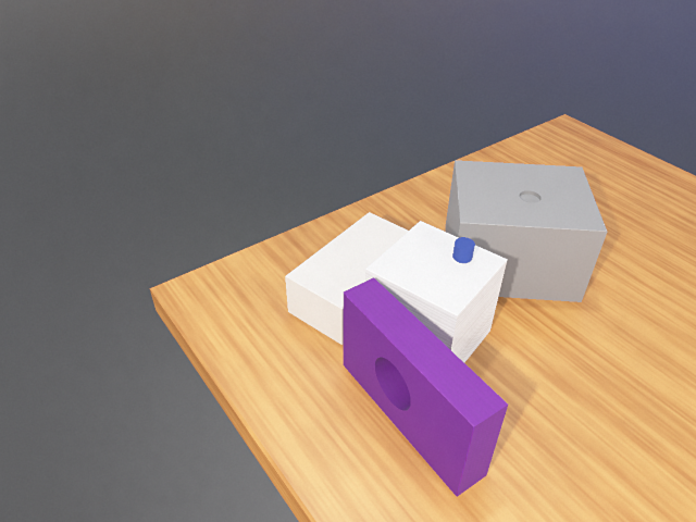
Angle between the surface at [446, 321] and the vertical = 0°
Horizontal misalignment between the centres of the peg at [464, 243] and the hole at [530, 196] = 98 mm
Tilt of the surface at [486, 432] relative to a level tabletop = 90°
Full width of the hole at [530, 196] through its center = 17 mm
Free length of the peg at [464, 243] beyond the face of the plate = 12 mm
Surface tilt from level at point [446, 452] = 90°
